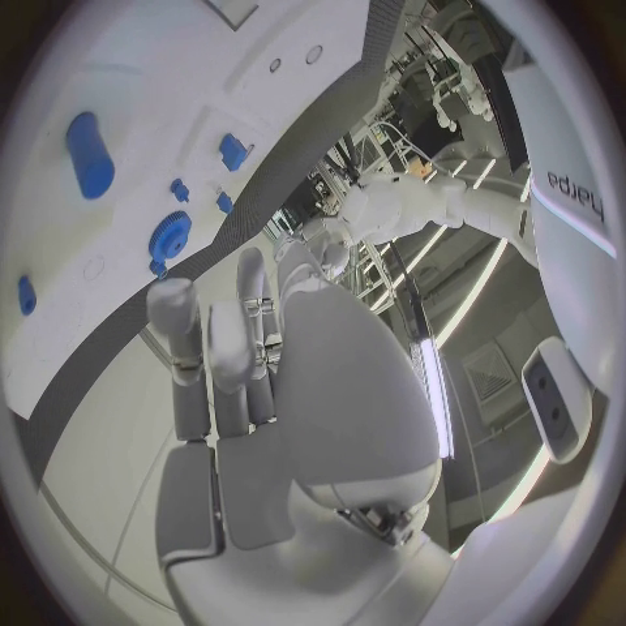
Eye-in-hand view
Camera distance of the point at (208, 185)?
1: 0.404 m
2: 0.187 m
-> 2
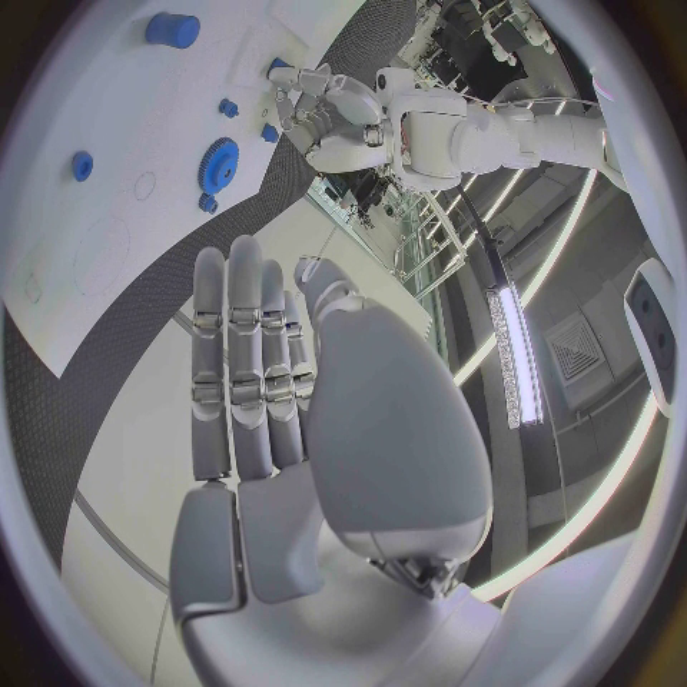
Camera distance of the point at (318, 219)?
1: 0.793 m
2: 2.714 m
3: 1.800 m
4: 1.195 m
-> 4
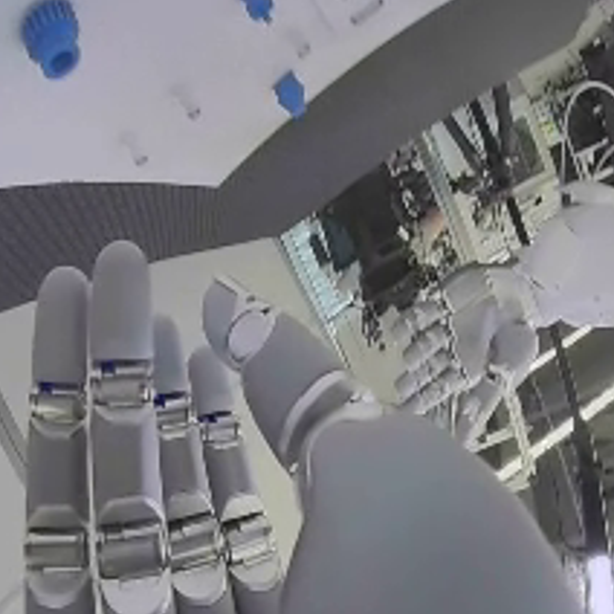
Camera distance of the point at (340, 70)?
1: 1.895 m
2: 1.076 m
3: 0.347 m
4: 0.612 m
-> 3
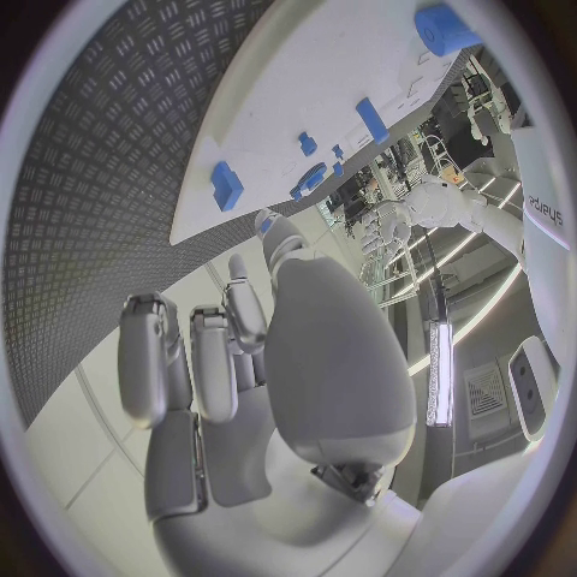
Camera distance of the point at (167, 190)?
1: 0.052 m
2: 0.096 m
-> 2
